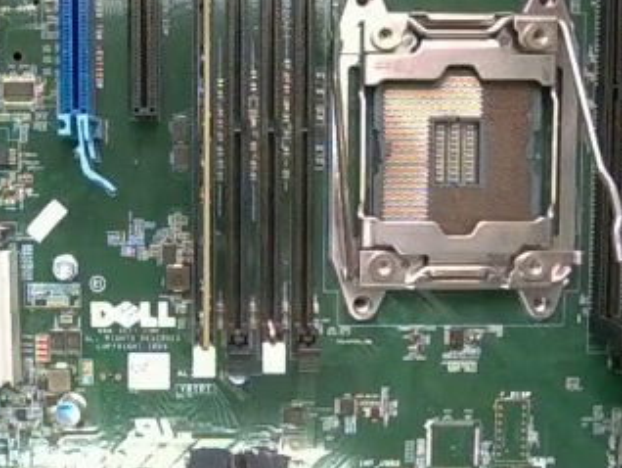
[request] dist point (x=216, y=67) to point (x=441, y=425)?
(1) 133 mm
(2) 566 mm
(3) 1166 mm
(4) 274 mm
[reply] (1) 133 mm
[request] How far into the scene is the empty socket near (x=462, y=147), counting from the camera?
(1) 133 mm
(2) 456 mm
(3) 246 mm
(4) 72 mm
[reply] (3) 246 mm
[request] So how far away from us is point (x=619, y=145) in this picture?
(1) 252 mm
(2) 954 mm
(3) 490 mm
(4) 129 mm
[reply] (1) 252 mm
[request] Distance of point (x=364, y=331) relative to point (x=36, y=100)?
(1) 126 mm
(2) 87 mm
(3) 42 mm
(4) 60 mm
[reply] (1) 126 mm
